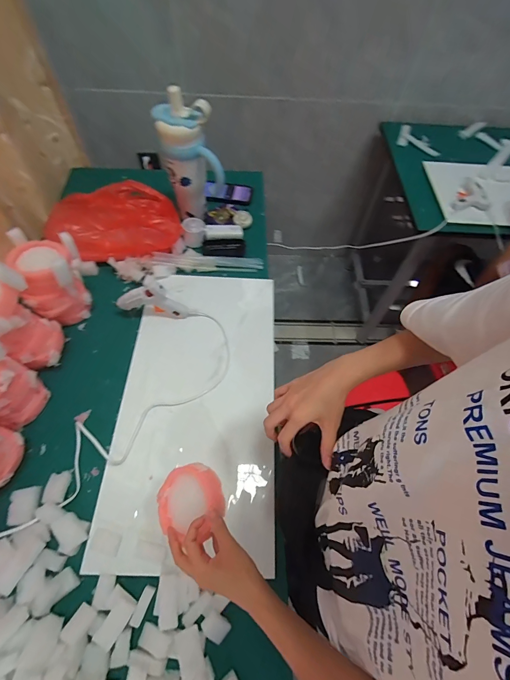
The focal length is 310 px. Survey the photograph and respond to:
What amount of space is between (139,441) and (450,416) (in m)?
0.509

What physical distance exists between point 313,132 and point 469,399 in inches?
52.75

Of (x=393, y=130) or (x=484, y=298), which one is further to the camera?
(x=393, y=130)

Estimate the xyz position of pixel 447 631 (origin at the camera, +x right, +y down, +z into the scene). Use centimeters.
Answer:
(12.4, 18.8, 19.9)

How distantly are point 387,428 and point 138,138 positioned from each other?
1.425m

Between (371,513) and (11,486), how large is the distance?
1.873 feet

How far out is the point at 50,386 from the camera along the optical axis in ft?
1.990

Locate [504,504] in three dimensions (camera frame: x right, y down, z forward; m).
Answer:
(0.149, 0.098, 0.185)

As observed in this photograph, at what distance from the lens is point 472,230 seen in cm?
90.2

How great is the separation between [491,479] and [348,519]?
0.147 meters

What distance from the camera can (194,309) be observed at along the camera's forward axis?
0.701 meters

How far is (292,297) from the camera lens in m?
1.657

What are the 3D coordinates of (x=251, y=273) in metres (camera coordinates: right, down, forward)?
(-0.010, -0.168, 0.780)

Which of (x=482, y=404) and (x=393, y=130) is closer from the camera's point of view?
(x=482, y=404)

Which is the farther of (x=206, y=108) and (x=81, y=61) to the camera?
(x=81, y=61)

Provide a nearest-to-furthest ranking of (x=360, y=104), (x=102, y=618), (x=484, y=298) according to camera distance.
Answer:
(x=484, y=298) → (x=102, y=618) → (x=360, y=104)

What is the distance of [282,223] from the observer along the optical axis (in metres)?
1.719

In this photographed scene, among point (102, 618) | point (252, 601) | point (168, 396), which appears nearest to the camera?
point (252, 601)

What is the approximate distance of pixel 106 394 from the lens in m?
0.637

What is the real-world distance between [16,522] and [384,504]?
558 millimetres

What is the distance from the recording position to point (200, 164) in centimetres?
70.9

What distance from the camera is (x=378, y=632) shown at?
271 millimetres

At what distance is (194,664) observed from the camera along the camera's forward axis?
41.1 centimetres
